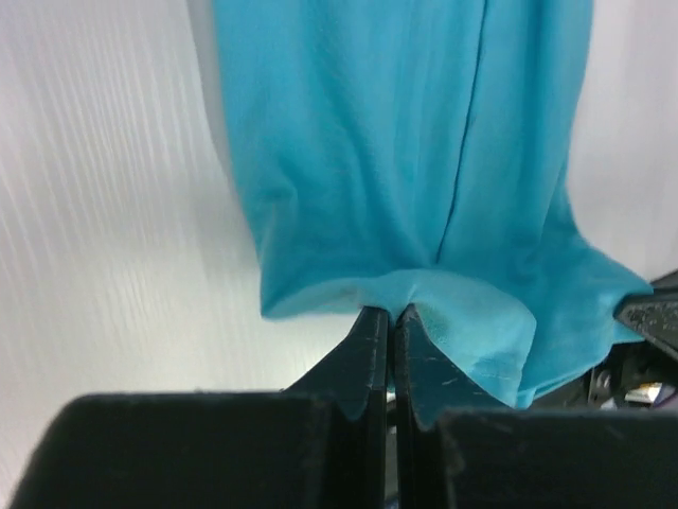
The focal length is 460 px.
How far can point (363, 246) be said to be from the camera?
204 millimetres

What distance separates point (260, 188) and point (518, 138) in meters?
0.146

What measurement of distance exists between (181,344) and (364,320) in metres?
0.117

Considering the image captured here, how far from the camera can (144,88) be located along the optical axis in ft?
0.562

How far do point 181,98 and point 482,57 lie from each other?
0.460 feet

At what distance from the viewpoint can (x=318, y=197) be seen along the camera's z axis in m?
0.199

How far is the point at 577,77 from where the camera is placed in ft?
0.808

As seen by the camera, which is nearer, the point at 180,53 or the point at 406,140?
the point at 180,53

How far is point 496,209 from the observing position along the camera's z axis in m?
0.248

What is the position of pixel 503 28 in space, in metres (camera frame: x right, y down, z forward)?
(0.082, -0.113, 0.219)

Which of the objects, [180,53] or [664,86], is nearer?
[180,53]

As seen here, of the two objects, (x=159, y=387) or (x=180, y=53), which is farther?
(x=159, y=387)

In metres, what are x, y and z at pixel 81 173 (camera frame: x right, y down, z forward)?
(-0.091, -0.029, 0.172)

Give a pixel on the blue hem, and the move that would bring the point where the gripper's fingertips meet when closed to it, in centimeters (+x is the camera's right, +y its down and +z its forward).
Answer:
(443, 308), offset (1.9, -0.1, 0.4)

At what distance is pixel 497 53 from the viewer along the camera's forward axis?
22.2cm

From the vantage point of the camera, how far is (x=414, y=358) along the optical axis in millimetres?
94

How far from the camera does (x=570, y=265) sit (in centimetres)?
22.8

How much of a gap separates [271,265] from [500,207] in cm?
13.4
